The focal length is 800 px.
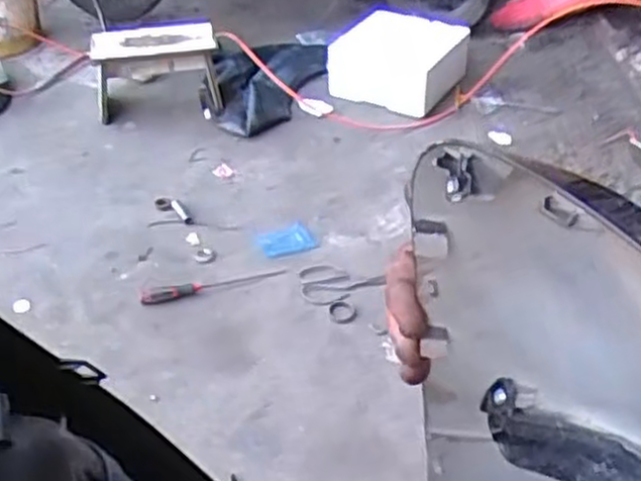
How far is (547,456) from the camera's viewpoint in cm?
44.9

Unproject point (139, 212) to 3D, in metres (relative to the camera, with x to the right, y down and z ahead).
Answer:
(-0.422, -0.065, 1.846)

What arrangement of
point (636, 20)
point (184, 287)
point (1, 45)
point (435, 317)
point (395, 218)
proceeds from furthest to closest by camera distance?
point (1, 45), point (636, 20), point (395, 218), point (184, 287), point (435, 317)

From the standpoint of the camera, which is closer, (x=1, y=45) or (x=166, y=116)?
(x=166, y=116)

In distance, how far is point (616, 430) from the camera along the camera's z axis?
439 mm

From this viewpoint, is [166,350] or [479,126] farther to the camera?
[479,126]

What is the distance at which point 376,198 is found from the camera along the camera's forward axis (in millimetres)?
1812

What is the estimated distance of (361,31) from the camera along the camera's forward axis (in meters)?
2.249

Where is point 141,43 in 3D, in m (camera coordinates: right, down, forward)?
(-0.495, -0.544, 2.187)

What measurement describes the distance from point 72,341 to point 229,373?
30.6 cm

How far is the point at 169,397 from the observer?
1369 millimetres

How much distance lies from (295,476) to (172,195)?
85.4 cm

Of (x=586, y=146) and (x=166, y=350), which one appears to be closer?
(x=166, y=350)

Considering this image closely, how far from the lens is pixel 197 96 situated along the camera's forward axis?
2.217 m

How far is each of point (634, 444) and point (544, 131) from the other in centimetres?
174.6

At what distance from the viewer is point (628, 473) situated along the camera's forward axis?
432mm

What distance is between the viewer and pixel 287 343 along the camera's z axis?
1.517 m

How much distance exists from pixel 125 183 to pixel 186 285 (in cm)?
43.3

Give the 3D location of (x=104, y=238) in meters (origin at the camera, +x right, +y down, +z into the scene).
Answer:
(-0.486, -0.003, 1.773)

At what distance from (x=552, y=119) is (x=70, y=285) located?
4.227 feet

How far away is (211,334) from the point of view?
4.959ft

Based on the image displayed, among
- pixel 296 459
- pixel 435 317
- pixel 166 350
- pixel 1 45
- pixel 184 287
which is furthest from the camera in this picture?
pixel 1 45

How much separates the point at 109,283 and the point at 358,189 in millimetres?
603
